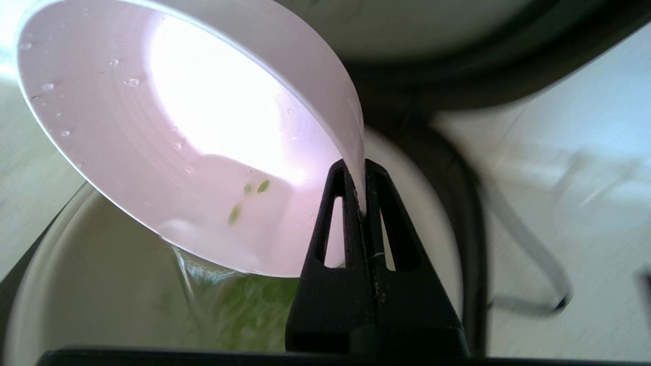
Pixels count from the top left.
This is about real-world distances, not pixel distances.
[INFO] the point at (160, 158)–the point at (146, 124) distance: 1.9 cm
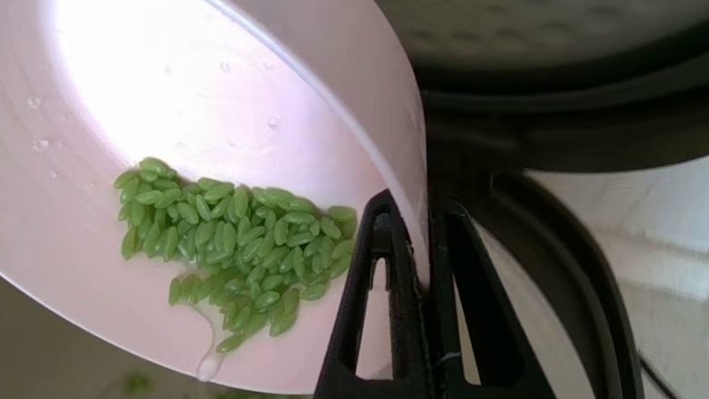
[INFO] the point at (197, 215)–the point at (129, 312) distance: 3.7 cm
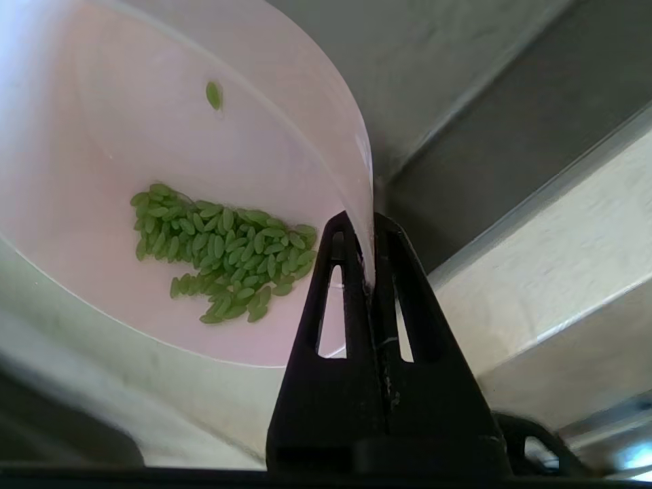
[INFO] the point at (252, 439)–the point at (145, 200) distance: 38.2 cm
